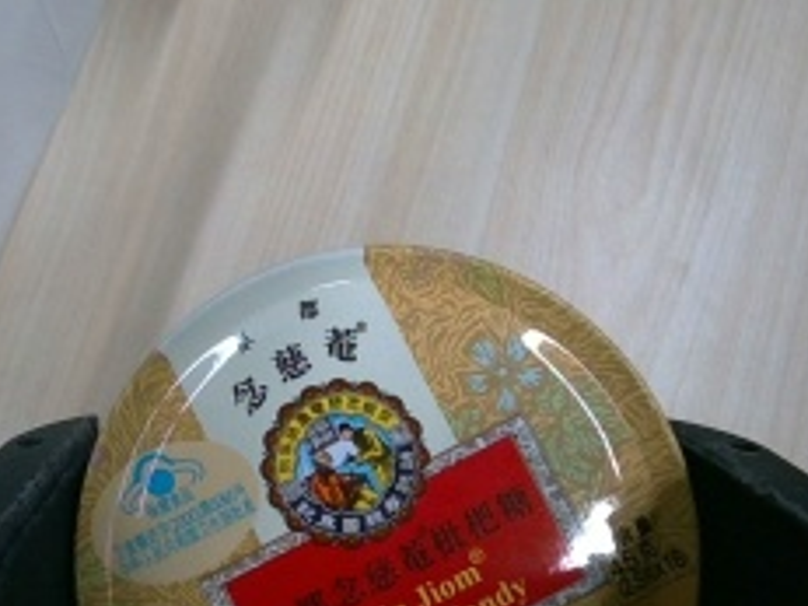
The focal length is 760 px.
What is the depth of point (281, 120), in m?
0.20
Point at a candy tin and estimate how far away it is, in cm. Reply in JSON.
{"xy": [386, 558], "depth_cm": 8.1}
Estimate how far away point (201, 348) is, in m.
0.08
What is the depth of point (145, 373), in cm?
8.3
